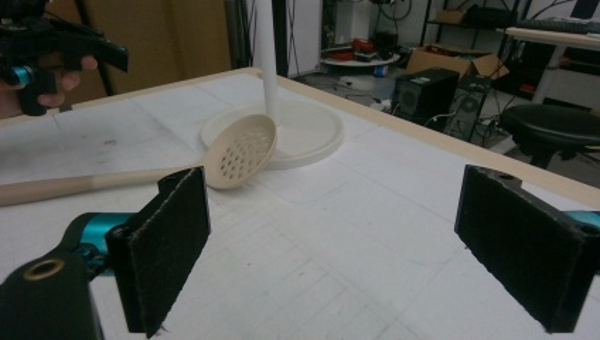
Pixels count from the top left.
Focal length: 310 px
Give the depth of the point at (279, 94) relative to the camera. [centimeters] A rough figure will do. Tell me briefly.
Estimated at 61 centimeters.
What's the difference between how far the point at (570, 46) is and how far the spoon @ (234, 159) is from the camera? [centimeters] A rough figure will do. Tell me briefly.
By about 92 centimeters.
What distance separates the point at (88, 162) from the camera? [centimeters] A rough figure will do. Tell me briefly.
Estimated at 39 centimeters.
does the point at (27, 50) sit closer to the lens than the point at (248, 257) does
No.
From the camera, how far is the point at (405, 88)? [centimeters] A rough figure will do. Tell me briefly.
It's about 162 centimeters away.
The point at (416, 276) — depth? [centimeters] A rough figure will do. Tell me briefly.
Roughly 24 centimeters from the viewpoint.
